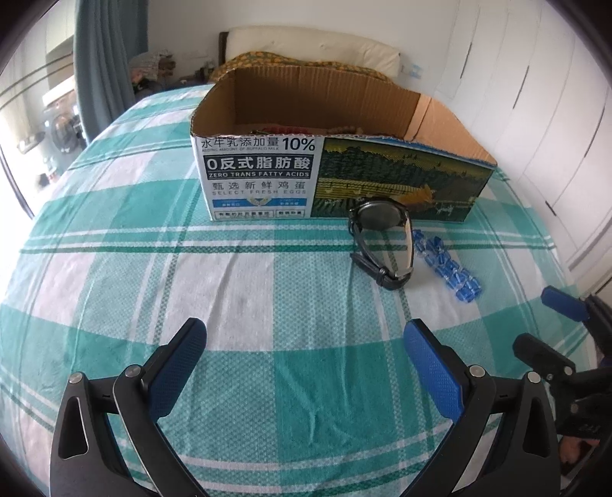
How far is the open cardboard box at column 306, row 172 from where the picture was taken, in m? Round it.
roughly 0.16 m
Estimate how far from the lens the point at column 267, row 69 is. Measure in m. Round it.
roughly 0.24 m
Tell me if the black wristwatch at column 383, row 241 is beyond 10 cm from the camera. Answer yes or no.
yes
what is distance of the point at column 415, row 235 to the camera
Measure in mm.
roughly 197 mm
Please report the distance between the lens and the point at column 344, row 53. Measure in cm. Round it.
roughly 157 cm
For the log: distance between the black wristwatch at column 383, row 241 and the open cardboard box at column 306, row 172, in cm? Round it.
roughly 9 cm
